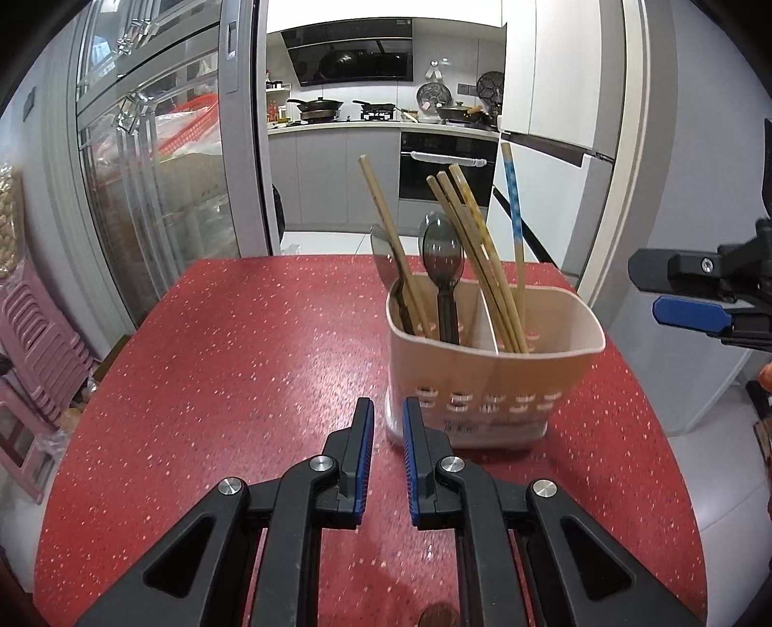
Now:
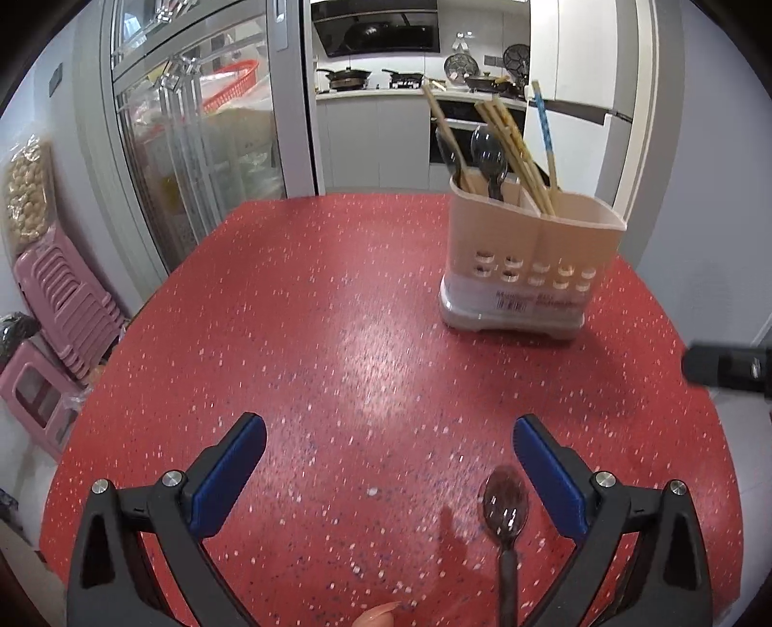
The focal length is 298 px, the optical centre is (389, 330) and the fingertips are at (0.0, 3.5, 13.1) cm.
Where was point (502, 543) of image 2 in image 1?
out of view
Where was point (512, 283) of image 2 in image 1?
[461, 412]
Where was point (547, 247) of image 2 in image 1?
[502, 381]
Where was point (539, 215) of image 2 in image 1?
[494, 348]
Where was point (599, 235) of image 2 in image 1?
[567, 362]
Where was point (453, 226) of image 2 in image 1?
[392, 359]
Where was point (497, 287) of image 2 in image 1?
[443, 416]
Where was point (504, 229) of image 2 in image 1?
[450, 367]
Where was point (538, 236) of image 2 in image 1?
[491, 372]
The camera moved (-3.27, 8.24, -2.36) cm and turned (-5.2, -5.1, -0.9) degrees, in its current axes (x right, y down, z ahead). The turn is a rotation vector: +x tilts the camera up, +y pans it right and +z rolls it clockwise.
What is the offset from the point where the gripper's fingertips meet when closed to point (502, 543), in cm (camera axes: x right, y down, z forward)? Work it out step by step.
In image 1: out of view, so can't triangulate
Depth ≈ 14.4 cm
Right of the camera ≈ 7.2 cm
Down from the camera ≈ 13.6 cm
From the fingertips = (right, down, depth) - fingertips = (7.2, 13.6, 14.4) - (0.0, 3.5, 13.1) = (7.2, 10.1, 1.3) cm
Between the fingers? no
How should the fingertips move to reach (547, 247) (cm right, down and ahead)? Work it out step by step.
In image 1: (502, 381)
Lens distortion: too large to triangulate
Depth ≈ 20.1 cm
Right of the camera ≈ 12.3 cm
Down from the camera ≈ -6.4 cm
From the fingertips = (right, down, depth) - fingertips = (12.3, -6.4, 20.1) - (0.0, 3.5, 13.1) = (12.3, -9.9, 7.0) cm
Between the fingers? no
